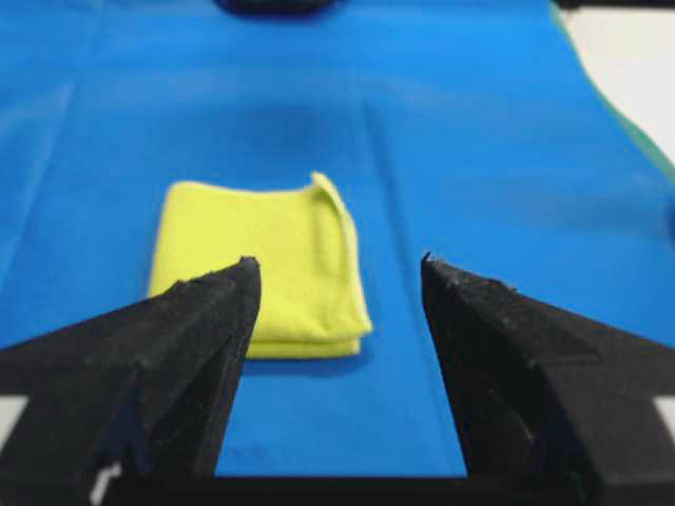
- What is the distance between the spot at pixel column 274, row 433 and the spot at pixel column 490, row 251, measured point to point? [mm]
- 223 mm.
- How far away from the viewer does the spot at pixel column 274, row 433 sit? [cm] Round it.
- 39 cm.
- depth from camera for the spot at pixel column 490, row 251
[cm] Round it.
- 51 cm.
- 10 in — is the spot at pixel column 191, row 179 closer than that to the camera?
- No.
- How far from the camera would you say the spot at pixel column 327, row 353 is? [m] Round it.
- 0.43 m.
